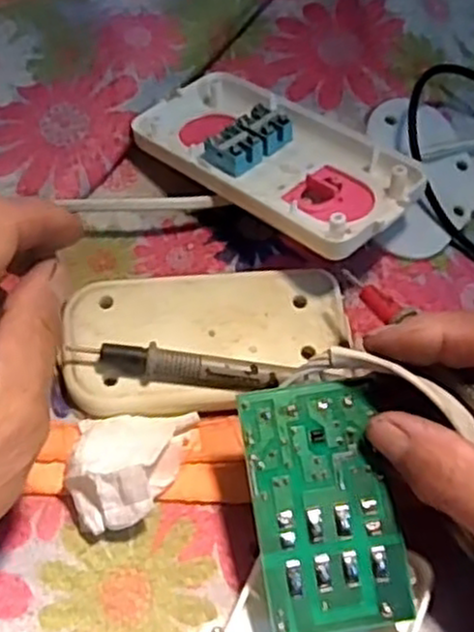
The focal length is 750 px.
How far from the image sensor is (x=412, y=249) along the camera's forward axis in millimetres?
333

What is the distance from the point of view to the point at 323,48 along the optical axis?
0.382 meters

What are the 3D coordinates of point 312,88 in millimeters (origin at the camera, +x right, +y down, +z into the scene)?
(36, -108, 370)

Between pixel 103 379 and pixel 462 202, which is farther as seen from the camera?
pixel 462 202

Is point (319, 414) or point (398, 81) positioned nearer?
point (319, 414)

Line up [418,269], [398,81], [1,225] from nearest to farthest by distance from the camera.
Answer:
[1,225], [418,269], [398,81]

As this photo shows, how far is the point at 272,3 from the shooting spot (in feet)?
1.340

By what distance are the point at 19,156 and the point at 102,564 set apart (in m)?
0.182

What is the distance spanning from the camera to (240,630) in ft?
0.877

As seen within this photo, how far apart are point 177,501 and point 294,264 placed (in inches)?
4.44

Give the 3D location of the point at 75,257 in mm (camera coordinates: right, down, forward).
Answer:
(-71, -25, 327)

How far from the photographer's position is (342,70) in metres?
0.374

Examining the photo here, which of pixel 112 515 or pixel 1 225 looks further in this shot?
pixel 112 515

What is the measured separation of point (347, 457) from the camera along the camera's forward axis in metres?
0.262

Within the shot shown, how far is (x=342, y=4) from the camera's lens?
0.398 meters

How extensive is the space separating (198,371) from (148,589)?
0.276 ft

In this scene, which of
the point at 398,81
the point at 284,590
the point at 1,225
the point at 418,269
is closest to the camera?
the point at 1,225

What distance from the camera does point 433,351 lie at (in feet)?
0.798

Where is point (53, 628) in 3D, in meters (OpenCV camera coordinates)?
(-0.067, 0.115, 0.266)

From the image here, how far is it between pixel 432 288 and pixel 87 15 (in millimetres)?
214

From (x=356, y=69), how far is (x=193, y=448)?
202mm

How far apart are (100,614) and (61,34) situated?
0.271 meters

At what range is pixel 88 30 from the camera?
0.369m
